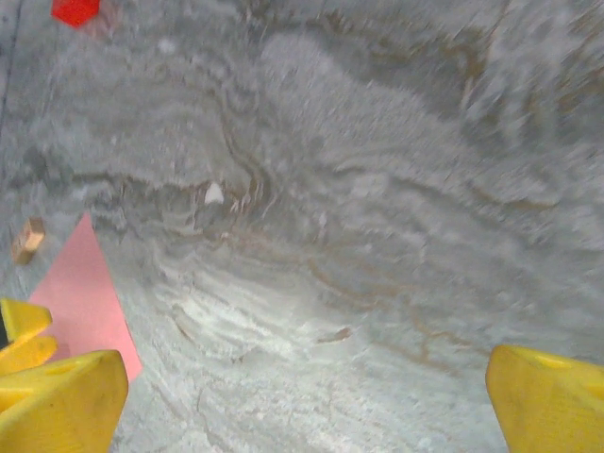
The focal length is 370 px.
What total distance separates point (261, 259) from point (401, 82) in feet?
0.475

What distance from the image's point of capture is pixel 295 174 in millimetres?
252

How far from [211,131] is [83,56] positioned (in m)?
0.296

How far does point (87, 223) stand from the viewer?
0.404 m

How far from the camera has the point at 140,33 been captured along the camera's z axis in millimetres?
395

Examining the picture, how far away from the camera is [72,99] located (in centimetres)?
46.8

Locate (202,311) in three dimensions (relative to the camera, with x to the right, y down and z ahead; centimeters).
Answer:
(-7.8, 6.6, 28.4)

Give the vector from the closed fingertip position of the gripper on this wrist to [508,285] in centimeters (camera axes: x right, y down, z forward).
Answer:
(9.6, -0.8, 8.0)

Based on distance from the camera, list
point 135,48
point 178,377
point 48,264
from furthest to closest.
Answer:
point 48,264, point 135,48, point 178,377

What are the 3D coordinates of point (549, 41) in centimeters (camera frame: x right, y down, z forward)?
(12.0, -9.0, 17.7)

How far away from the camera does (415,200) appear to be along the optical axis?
203mm

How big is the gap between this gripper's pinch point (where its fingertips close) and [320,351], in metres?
0.136

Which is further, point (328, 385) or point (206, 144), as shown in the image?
point (206, 144)

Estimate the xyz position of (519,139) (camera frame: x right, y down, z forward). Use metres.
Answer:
(0.106, -0.043, 0.179)

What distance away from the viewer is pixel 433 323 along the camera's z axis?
0.189 metres

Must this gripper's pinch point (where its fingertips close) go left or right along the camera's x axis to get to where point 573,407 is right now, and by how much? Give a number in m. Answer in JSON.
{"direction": "right", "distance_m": 0.048}

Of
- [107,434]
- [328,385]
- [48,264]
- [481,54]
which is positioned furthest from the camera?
[48,264]

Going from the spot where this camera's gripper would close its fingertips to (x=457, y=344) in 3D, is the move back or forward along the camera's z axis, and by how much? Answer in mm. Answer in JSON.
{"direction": "forward", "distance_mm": 88}

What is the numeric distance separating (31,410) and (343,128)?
0.209 m

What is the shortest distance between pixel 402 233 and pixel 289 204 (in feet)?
0.269

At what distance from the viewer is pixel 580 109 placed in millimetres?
166

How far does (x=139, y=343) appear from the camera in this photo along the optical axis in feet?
1.061

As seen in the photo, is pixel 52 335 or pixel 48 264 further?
pixel 48 264

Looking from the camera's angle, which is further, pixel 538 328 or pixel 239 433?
pixel 239 433

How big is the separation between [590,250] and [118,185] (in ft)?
1.272

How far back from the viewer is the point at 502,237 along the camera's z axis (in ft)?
0.581

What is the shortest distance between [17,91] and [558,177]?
742 mm
